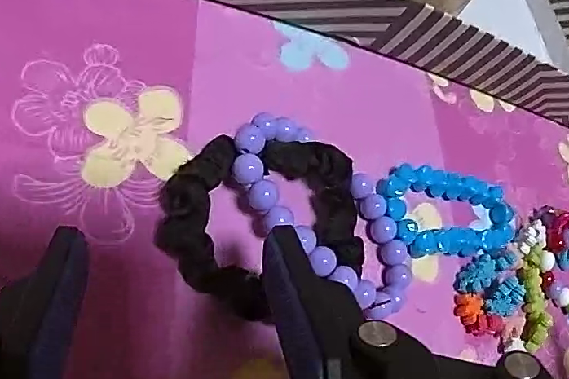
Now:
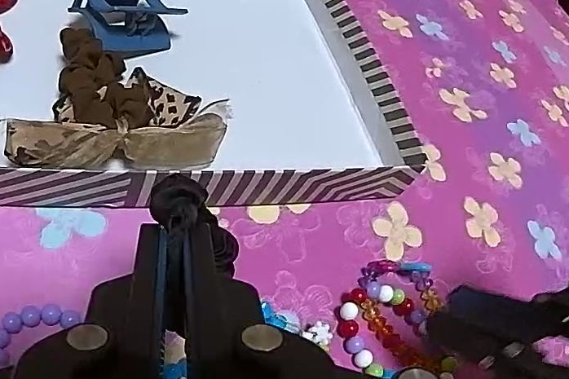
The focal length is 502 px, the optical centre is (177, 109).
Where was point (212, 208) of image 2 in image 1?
[441, 79]
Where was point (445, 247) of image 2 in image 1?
out of view
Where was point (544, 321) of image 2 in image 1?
moved
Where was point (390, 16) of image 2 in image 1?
out of view
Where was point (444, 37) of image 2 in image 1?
out of view
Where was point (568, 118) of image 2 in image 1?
out of view
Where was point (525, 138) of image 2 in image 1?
out of view
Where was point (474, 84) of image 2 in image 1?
out of view
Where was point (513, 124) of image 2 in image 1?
out of view
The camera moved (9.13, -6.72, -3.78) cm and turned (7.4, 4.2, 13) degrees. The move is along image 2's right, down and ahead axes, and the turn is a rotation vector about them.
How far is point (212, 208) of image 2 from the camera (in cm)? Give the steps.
Same point in image 1: (441, 79)
Lens distortion: too large to triangulate
Depth: about 27.2 cm
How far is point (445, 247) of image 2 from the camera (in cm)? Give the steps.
Same point in image 1: out of view, so can't triangulate
Depth: about 28.4 cm
